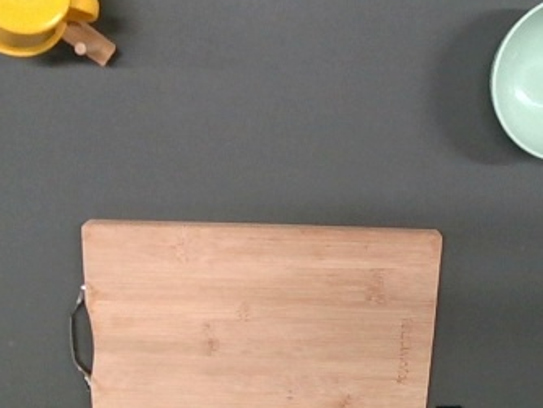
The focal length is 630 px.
measured depth of point x=17, y=269 - 61 cm
point x=286, y=376 / point x=361, y=70 distance - 30 cm
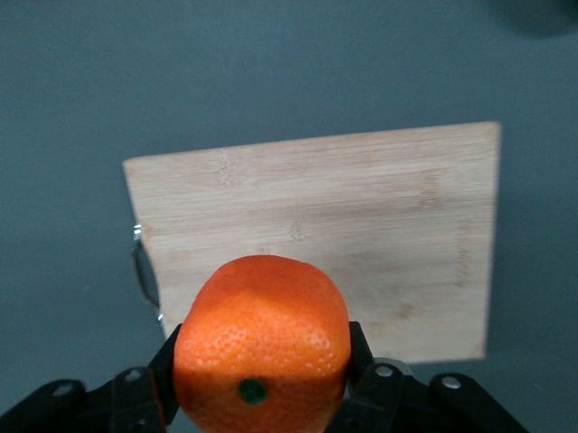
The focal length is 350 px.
measured depth of point x=381, y=382 - 11 cm
point x=477, y=71 / point x=117, y=134 distance - 32 cm
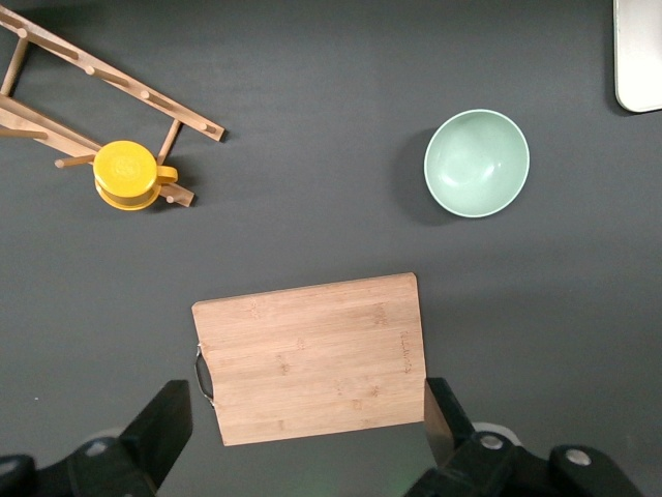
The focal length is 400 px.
measured depth of point x=395, y=103 - 55 cm
point x=197, y=398 / point x=133, y=47 distance - 52 cm
